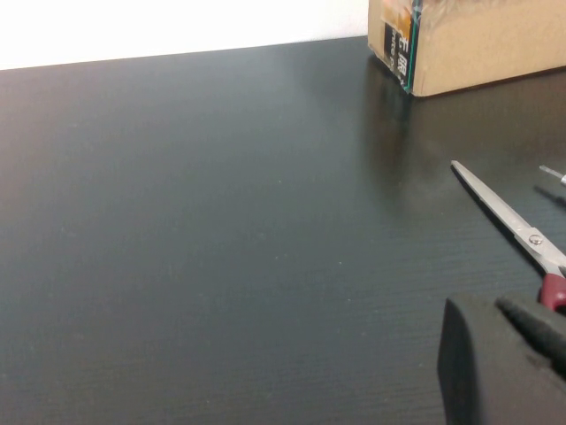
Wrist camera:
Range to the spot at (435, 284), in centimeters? 30.4 centimeters
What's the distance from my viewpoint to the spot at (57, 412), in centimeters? 25.9 centimeters
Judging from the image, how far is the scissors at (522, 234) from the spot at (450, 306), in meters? 0.241 meters
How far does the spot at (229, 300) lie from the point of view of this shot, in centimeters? 30.4 centimeters
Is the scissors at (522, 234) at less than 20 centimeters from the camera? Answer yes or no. no
